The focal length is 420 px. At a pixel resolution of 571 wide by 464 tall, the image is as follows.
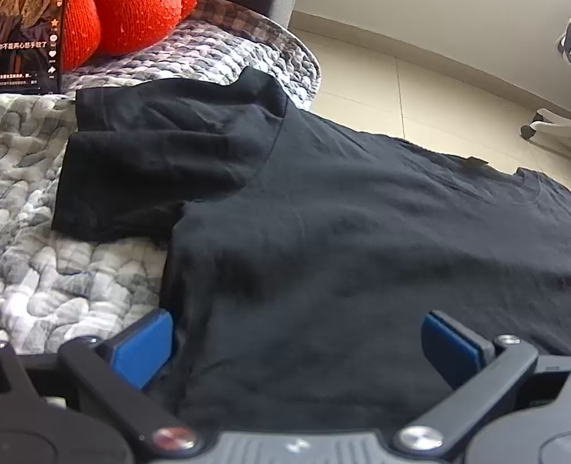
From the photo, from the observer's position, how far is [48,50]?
0.964 ft

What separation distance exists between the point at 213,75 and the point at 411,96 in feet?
4.43

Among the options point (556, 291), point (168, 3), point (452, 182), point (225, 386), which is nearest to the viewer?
point (225, 386)

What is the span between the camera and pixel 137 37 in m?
0.38

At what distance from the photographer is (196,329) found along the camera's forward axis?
160 mm

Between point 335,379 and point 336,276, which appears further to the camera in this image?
point 336,276

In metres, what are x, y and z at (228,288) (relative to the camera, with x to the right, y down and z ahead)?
(-0.024, 0.024, 0.178)

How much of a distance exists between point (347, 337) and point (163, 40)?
16.76 inches

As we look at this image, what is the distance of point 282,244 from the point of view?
19.5 centimetres

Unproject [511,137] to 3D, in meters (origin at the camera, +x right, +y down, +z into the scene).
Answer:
(0.922, -0.383, 1.523)

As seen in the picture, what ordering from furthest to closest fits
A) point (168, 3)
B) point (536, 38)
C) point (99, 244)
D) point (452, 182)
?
1. point (536, 38)
2. point (168, 3)
3. point (452, 182)
4. point (99, 244)

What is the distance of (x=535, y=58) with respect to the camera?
5.688ft

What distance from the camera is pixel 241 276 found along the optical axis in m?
0.18

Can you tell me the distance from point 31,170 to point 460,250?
270 mm

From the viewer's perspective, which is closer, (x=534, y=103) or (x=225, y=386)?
(x=225, y=386)

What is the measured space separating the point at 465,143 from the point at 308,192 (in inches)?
52.20

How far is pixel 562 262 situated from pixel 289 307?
0.20 meters

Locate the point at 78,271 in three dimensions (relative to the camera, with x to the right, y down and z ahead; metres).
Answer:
(-0.092, 0.018, 0.172)

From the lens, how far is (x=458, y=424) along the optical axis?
0.07 metres

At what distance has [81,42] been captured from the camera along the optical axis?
32.3 centimetres

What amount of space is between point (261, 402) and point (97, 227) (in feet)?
0.36

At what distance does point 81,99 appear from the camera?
24.8 centimetres

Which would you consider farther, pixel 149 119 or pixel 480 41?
pixel 480 41
